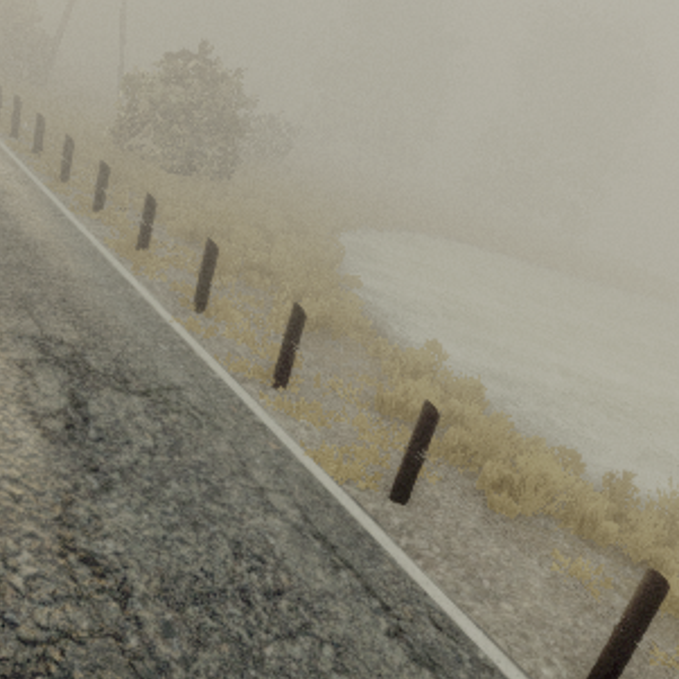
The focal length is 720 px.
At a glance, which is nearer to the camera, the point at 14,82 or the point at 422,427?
the point at 422,427

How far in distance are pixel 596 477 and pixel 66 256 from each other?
8.13m

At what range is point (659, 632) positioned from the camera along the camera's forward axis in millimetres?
5850

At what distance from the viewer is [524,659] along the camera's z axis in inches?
192

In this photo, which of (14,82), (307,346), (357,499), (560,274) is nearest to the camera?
(357,499)

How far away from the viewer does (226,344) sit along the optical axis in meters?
9.79

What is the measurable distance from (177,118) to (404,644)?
62.5 feet

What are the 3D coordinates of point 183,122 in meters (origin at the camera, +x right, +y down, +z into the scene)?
(-4.31, -5.89, 21.92)

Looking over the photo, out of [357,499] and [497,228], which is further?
[497,228]

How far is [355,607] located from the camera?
4.65 m

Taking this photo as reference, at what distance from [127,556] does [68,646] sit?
2.91ft

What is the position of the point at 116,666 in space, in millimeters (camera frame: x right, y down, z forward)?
(-1133, 1671, 3525)

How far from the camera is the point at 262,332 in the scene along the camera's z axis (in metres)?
10.8

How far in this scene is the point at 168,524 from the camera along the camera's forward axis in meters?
4.92

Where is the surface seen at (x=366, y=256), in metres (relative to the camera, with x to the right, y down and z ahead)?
(0.89, -2.38, 22.67)

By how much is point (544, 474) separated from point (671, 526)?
198cm

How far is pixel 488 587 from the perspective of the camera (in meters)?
5.77

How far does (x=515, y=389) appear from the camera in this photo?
13278 mm

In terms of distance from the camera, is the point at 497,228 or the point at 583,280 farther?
the point at 497,228

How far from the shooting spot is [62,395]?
6332mm

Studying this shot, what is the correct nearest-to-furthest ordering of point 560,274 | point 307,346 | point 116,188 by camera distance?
point 307,346 → point 116,188 → point 560,274
